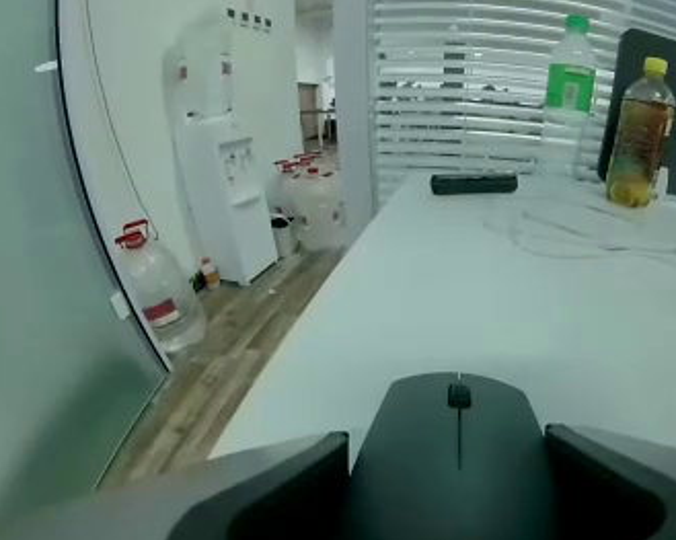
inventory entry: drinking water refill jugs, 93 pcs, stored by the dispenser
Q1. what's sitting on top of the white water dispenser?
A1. a big clear water jug is on top of the dispenser.

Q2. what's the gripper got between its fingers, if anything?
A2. a dark computer mouse

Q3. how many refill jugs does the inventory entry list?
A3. the entry lists 93 pcs.

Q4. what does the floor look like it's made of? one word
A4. wood

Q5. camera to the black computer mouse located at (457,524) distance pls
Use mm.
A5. 58 mm

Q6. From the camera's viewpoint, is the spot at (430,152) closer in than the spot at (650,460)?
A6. nope

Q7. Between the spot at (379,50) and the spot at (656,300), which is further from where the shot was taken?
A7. the spot at (379,50)

